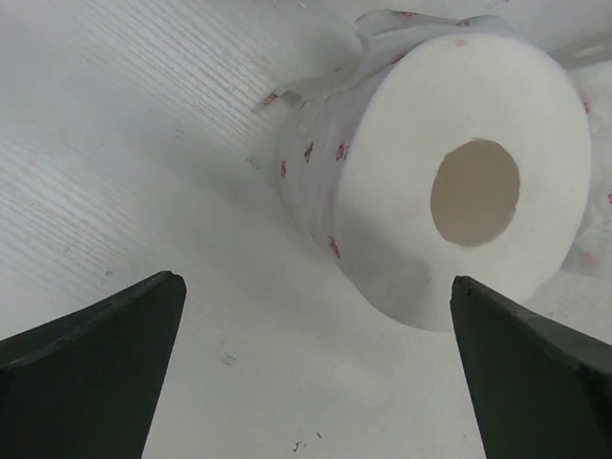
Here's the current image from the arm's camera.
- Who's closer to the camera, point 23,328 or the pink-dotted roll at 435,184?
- the pink-dotted roll at 435,184
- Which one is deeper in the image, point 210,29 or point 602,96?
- point 210,29
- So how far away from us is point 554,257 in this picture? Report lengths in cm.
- approximately 17.8 cm
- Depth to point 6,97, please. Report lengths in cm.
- approximately 22.0 cm
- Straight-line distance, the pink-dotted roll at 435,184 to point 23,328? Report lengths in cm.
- approximately 22.4 cm
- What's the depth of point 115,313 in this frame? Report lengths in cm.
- approximately 10.8 cm
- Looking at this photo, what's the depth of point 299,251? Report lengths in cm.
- approximately 27.3 cm
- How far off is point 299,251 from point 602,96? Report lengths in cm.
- approximately 17.4 cm
